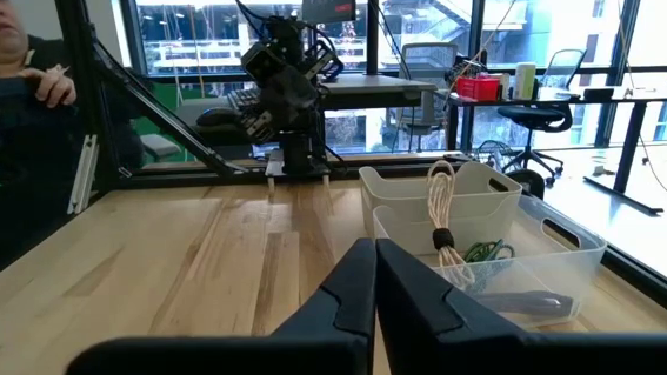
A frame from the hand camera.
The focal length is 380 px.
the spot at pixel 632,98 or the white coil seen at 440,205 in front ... The white coil seen at 440,205
